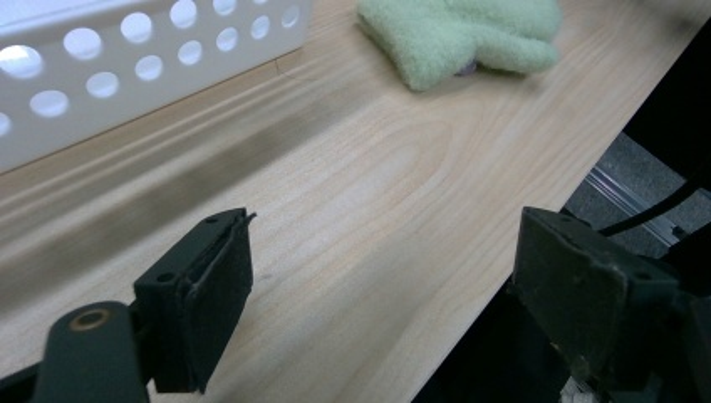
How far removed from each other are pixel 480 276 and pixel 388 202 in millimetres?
44

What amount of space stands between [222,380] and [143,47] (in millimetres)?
102

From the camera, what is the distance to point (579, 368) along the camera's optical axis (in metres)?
0.071

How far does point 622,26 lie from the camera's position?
0.866ft

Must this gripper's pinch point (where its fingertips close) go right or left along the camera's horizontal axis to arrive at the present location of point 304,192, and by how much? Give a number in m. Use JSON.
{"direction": "left", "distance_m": 0.029}

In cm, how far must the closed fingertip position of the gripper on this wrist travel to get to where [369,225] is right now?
2.2

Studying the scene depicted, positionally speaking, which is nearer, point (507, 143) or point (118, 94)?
point (118, 94)

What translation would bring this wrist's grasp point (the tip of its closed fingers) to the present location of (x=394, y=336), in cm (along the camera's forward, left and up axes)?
(0.4, -0.3, -3.6)

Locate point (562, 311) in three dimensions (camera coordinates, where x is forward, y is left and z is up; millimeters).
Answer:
(76, -43, -23)

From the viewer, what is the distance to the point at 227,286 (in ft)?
0.259

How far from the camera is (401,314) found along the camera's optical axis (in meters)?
0.121

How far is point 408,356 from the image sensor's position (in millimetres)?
115

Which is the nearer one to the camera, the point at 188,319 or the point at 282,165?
the point at 188,319

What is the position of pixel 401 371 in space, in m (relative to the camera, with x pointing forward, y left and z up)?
(0.112, -0.014, -0.053)

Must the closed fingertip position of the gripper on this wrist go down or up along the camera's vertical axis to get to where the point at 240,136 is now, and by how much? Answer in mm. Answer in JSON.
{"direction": "up", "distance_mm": 32}

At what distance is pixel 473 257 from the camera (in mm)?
139

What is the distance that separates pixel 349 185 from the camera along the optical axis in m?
0.142

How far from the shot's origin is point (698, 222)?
3.680ft

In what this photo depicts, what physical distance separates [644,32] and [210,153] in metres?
0.317

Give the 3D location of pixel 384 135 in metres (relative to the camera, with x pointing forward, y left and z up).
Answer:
(0.159, -0.013, 0.029)

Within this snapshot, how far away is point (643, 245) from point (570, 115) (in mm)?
1100

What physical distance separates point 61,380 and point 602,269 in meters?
0.086

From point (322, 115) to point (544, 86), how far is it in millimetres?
133

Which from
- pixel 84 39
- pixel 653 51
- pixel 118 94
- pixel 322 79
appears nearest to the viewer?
pixel 84 39

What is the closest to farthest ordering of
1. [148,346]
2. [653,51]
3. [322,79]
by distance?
[148,346]
[322,79]
[653,51]

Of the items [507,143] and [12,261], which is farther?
[507,143]

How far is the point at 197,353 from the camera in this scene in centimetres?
6.5
